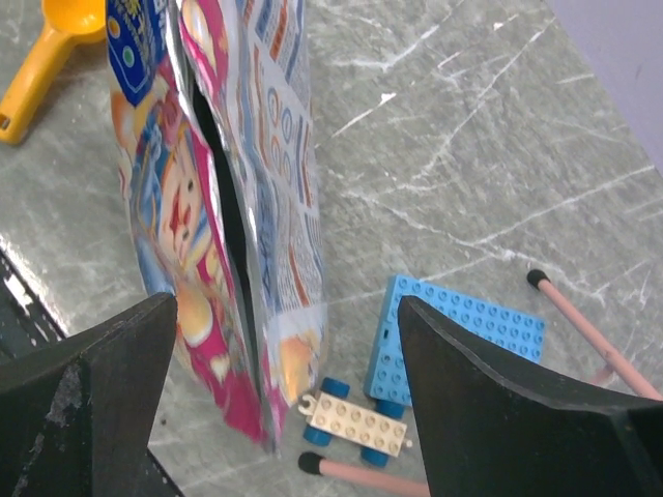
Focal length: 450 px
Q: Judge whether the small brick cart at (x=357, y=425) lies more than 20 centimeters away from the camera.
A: Yes.
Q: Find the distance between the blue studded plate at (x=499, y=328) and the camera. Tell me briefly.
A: Maybe 50.8 centimeters.
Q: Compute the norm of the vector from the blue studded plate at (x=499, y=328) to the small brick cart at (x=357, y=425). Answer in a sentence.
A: It's about 19.2 centimeters.
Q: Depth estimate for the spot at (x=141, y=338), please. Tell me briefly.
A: Roughly 11.3 centimeters.
